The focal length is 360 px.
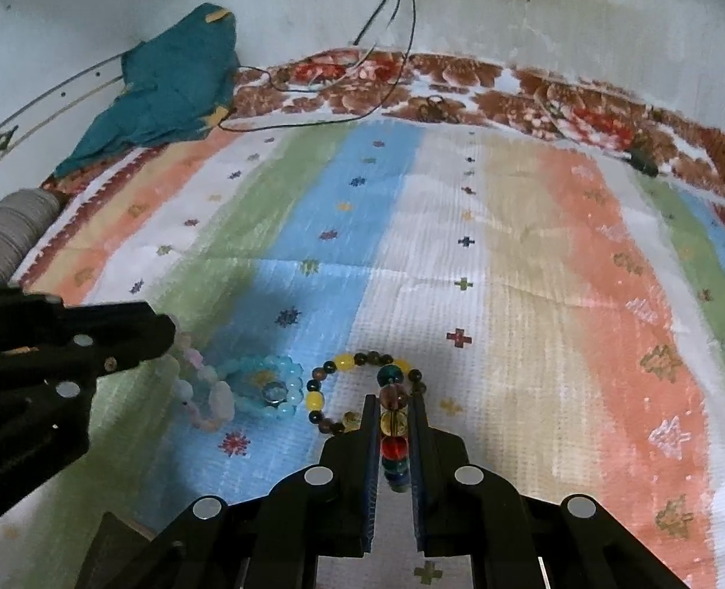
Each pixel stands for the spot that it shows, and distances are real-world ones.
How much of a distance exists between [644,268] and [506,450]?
0.946ft

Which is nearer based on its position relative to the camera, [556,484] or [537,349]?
[556,484]

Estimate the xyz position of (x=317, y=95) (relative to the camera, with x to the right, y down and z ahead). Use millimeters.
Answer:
(-109, -446, 720)

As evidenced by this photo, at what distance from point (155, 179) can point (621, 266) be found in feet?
2.299

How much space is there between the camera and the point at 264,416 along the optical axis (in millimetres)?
240

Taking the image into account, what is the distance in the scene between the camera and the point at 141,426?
0.229 meters

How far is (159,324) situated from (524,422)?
226 millimetres

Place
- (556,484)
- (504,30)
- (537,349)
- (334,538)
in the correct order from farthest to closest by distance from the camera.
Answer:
1. (504,30)
2. (537,349)
3. (556,484)
4. (334,538)

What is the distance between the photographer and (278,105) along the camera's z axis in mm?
712

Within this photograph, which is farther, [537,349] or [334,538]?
[537,349]

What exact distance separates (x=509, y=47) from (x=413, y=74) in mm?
257

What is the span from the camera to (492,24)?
0.659 metres

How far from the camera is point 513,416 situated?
22.2cm

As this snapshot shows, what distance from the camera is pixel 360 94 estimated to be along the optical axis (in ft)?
2.331

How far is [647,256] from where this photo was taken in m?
0.334

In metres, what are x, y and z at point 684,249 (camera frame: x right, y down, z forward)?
(0.442, -0.075, 0.350)

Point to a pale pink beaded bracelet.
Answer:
(203, 391)

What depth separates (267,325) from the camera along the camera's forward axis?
29.9cm
